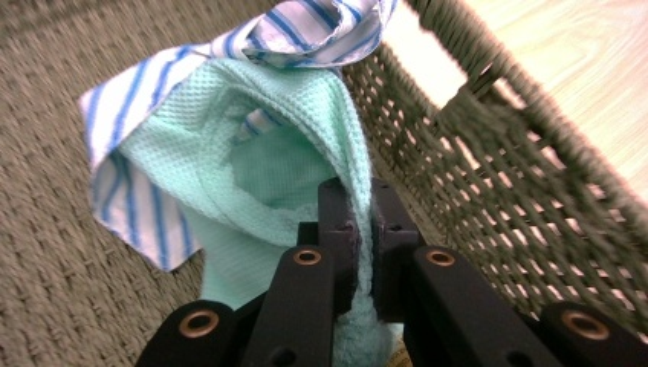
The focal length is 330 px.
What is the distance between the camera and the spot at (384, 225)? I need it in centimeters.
8.1 centimeters.
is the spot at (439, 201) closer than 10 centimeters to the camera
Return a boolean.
False
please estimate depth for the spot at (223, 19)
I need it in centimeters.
23.4 centimeters.
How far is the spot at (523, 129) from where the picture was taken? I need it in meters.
0.115 meters.
